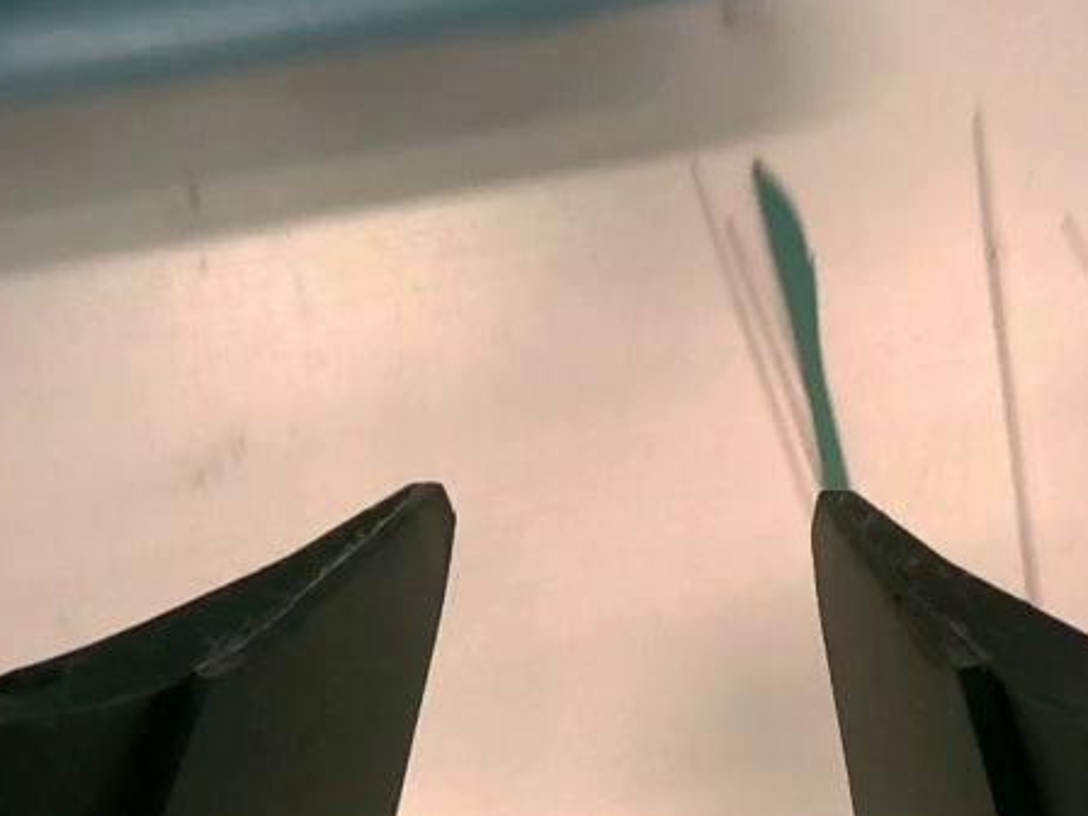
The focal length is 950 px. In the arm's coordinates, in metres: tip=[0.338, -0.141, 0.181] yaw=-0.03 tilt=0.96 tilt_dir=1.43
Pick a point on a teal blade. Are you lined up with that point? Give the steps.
Teal blade: at (797, 299)
Spot straight below the gripper: (569, 484)
Error right in the picture: about 0.077 m
Error up in the picture: about 0.063 m
Picture right, in the arm's axes = (cos(yaw), sin(yaw)) = (cos(-0.03), sin(-0.03)) = (1.000, -0.030)
Picture up, in the arm's axes = (-sin(yaw), cos(yaw)) = (0.030, 1.000)
Move = error right * picture right + error up * picture up = 0.077 * (1.000, -0.030) + 0.063 * (0.030, 1.000) = (0.079, 0.061) m
Target = tip + move = (0.338, -0.141) + (0.079, 0.061) = (0.417, -0.080) m
Length of the move = sqrt(0.079^2 + 0.061^2) = 0.100 m
Lined up (within 0.02 m)? 0.100 >= 0.02, so no
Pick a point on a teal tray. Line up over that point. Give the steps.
Teal tray: at (384, 8)
Spot straight below the gripper: (569, 484)
Error right in the picture: about -0.051 m
Error up in the picture: about 0.115 m
Picture right, in the arm's axes = (cos(yaw), sin(yaw)) = (cos(-0.03), sin(-0.03)) = (1.000, -0.030)
Picture up, in the arm's axes = (-sin(yaw), cos(yaw)) = (0.030, 1.000)
Move = error right * picture right + error up * picture up = -0.051 * (1.000, -0.030) + 0.115 * (0.030, 1.000) = (-0.048, 0.117) m
Target = tip + move = (0.338, -0.141) + (-0.048, 0.117) = (0.290, -0.024) m
Length of the move = sqrt((-0.048)^2 + 0.117^2) = 0.126 m
Lined up already (within 0.02 m)? 0.126 >= 0.02, so no
